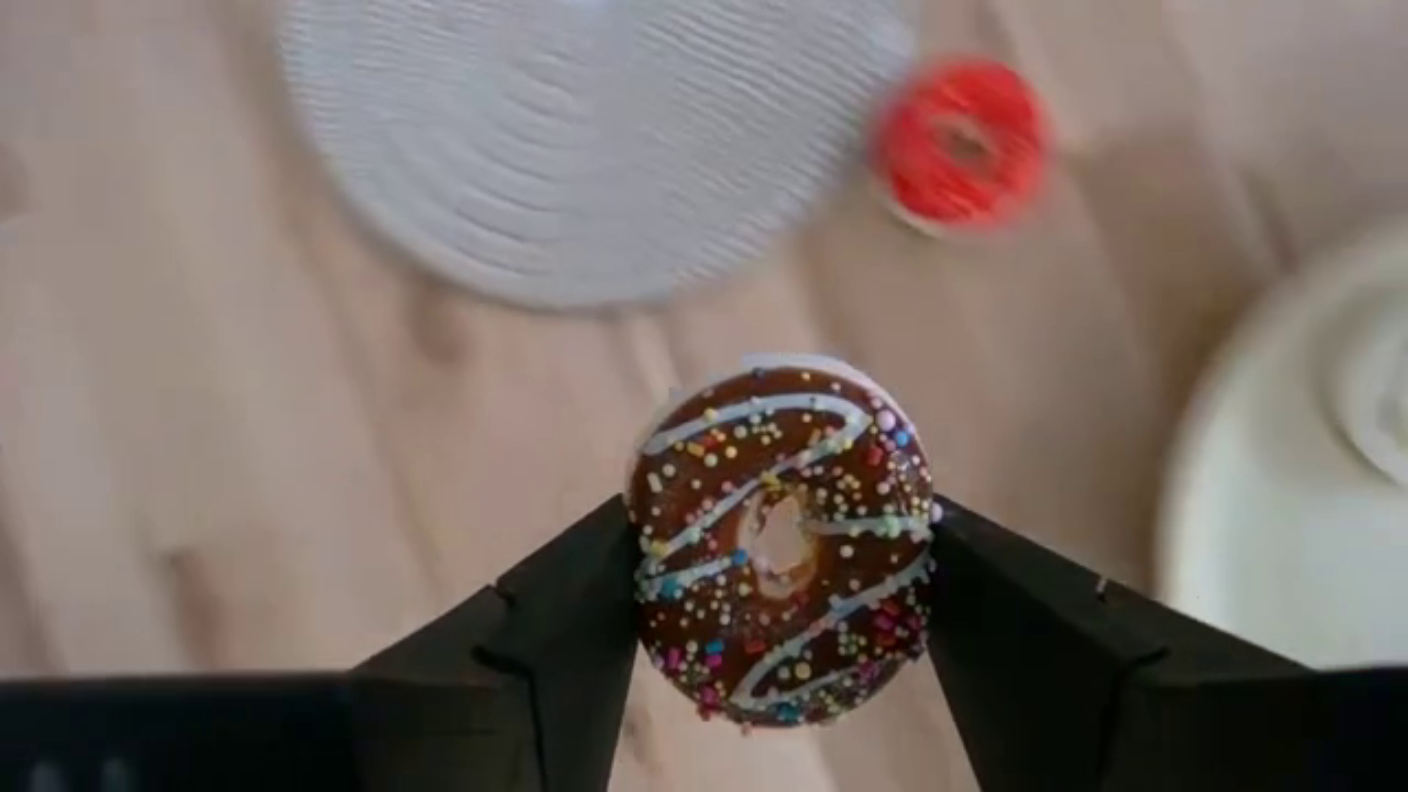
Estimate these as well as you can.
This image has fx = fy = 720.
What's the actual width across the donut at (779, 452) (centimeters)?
3.7 cm.

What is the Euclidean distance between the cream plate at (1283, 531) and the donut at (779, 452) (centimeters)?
19.7 cm.

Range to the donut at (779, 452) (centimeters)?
9.4 cm.

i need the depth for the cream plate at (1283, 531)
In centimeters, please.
20.7 cm.

